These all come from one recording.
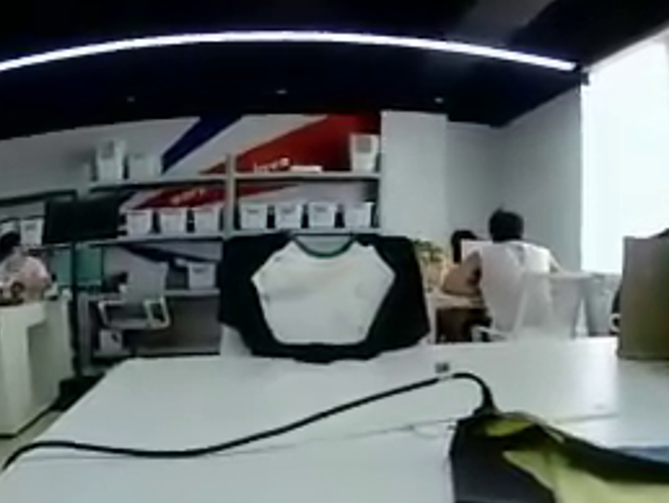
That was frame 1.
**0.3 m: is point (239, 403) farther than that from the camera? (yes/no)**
yes

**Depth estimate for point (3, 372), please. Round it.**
2.7 m

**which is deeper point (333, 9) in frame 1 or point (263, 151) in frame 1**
point (263, 151) in frame 1

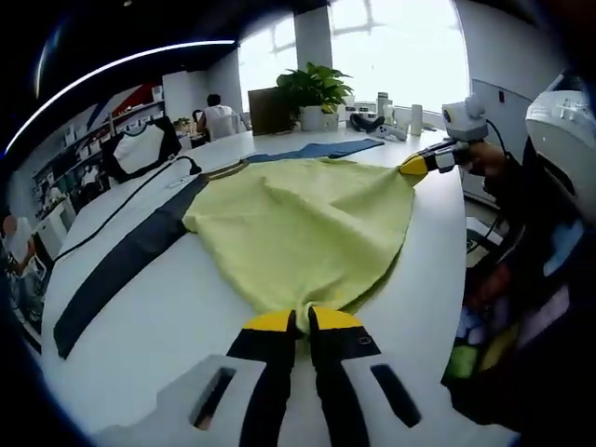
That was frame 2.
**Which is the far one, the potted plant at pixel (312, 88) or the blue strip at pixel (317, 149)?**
the potted plant

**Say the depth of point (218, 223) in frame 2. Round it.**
0.2 m

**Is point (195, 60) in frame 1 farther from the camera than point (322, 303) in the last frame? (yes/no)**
yes

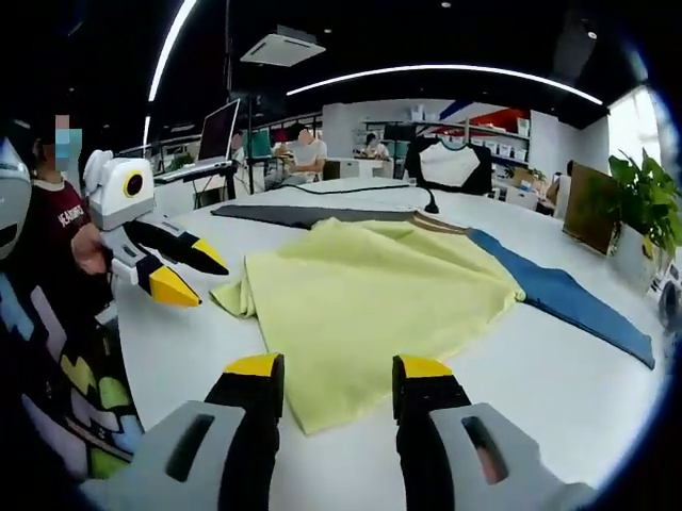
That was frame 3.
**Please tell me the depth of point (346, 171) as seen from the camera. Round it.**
3.5 m

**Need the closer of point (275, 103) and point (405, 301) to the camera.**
point (405, 301)

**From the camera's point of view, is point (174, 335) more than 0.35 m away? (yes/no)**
no

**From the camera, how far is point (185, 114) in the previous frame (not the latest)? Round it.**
3.7 m

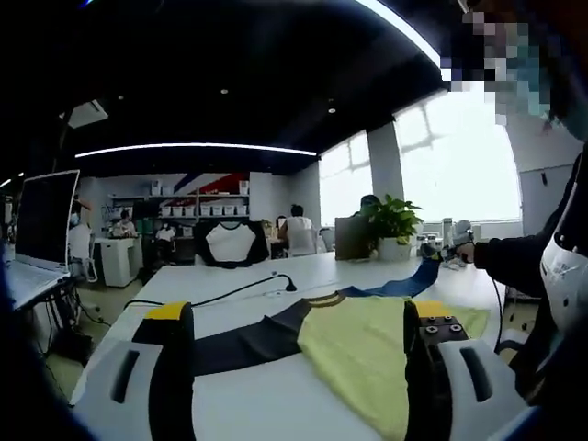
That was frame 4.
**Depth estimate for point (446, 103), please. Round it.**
1.7 m

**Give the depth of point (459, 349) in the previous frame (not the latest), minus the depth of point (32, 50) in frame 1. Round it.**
-3.7 m

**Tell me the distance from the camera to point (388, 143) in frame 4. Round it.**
2.7 m

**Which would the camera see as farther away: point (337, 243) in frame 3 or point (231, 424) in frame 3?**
point (337, 243) in frame 3

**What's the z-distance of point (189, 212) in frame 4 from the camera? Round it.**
4.4 m

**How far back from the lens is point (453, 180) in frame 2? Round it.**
0.3 m

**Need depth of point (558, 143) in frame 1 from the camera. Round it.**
4.6 m

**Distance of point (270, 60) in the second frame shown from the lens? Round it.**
2.6 m

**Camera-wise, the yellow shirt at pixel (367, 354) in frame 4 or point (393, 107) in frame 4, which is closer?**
the yellow shirt at pixel (367, 354) in frame 4

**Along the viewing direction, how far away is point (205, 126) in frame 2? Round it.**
2.3 m

